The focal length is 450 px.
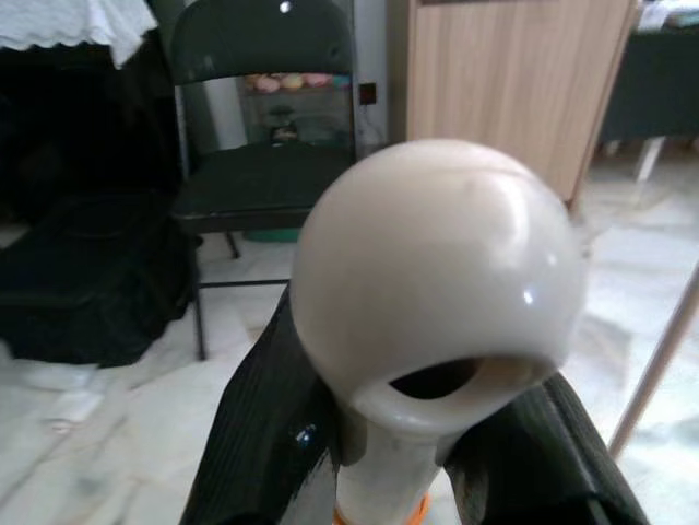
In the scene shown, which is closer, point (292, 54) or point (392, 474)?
point (392, 474)

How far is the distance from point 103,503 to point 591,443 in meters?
1.00

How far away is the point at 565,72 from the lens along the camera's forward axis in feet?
3.88

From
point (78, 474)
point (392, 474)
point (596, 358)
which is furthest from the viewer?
point (596, 358)

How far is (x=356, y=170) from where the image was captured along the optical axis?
0.212 feet

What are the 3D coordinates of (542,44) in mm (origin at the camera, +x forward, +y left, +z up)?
(1140, -482, 557)

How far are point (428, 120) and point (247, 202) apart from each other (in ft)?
2.05

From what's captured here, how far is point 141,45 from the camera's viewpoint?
3.502 feet

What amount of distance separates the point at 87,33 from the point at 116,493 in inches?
37.30

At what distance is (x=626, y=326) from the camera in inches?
43.18

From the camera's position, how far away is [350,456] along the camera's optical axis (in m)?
0.08

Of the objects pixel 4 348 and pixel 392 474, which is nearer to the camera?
pixel 392 474

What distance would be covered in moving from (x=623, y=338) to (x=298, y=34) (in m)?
1.03

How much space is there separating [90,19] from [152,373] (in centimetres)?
78.4

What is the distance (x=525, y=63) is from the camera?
1.17 metres

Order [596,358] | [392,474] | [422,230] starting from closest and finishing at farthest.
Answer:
[422,230], [392,474], [596,358]

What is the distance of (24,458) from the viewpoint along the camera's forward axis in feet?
2.88

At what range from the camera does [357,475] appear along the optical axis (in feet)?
0.27

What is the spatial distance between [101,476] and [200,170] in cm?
64.7

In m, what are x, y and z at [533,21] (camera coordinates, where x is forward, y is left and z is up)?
(1.106, -0.446, 0.598)

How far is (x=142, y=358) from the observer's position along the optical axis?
1.06 metres

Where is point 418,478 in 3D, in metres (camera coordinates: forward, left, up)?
(0.081, -0.012, -0.040)

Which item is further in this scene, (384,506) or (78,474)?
(78,474)
